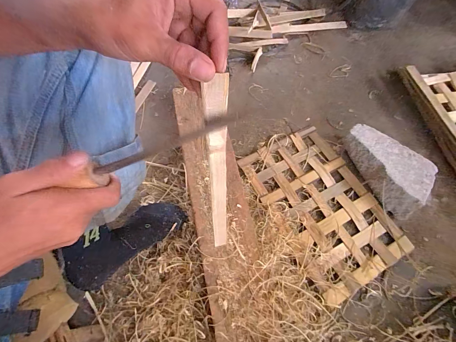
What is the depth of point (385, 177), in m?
0.537
